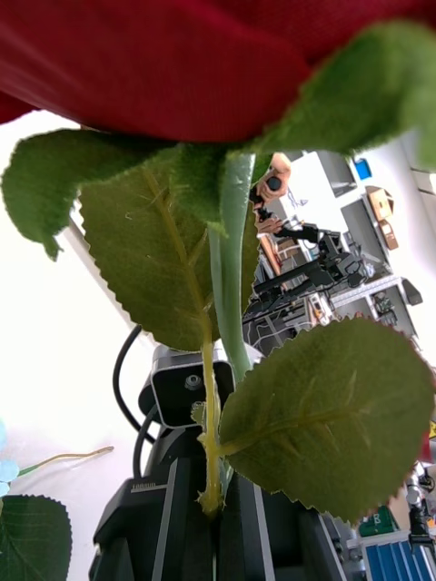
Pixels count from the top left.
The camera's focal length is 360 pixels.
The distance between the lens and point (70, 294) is 58.0 cm.
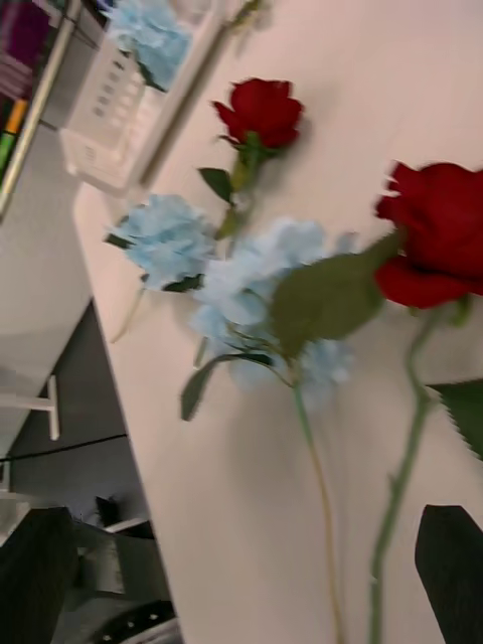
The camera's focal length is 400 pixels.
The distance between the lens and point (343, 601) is 26.0 cm.
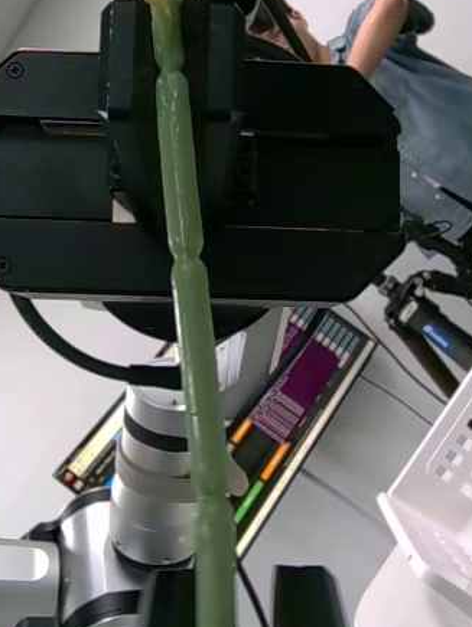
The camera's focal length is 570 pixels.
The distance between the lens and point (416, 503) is 75.6 cm.
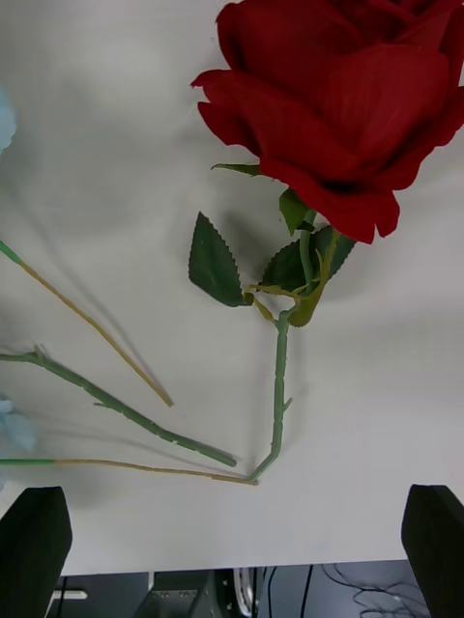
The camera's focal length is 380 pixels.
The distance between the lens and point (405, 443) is 25.9 cm.
